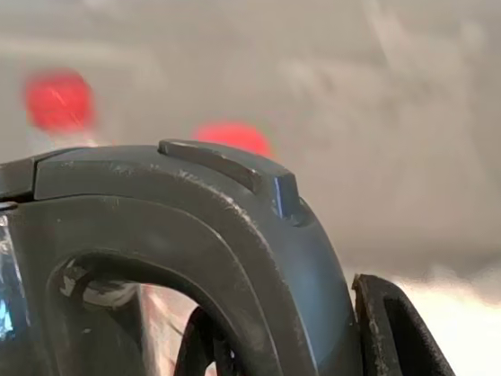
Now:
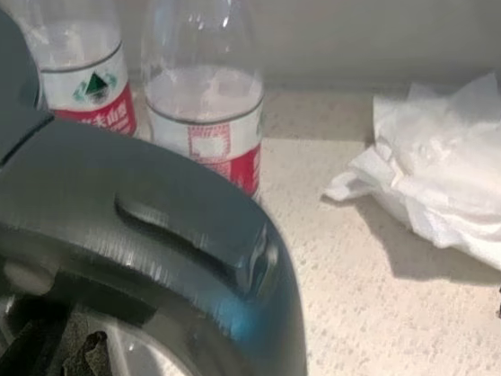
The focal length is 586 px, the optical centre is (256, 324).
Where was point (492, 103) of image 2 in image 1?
out of view
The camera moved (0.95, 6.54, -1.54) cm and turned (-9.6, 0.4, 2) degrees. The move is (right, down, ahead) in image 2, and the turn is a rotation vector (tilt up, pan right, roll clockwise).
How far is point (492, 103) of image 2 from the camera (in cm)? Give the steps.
Same point in image 1: out of view, so can't triangulate
Depth ~ 46.2 cm
